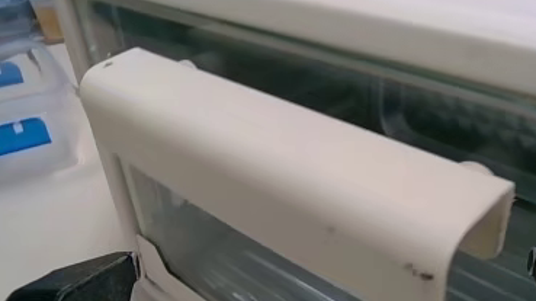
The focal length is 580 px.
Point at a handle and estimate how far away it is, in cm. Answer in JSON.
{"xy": [375, 214], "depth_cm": 10.6}
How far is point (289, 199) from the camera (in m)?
0.120
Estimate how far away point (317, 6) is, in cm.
14.6
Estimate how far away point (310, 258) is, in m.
0.125
